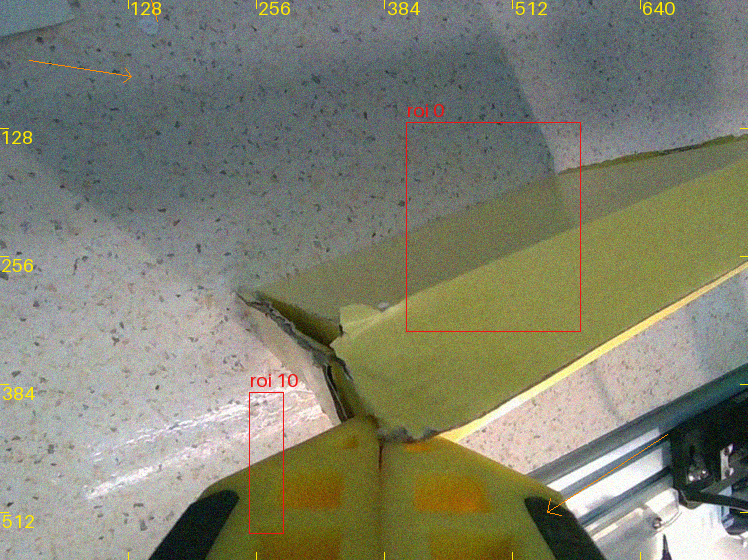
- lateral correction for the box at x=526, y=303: Right
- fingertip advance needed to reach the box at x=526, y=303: 1.1 inches
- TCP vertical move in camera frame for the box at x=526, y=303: Up
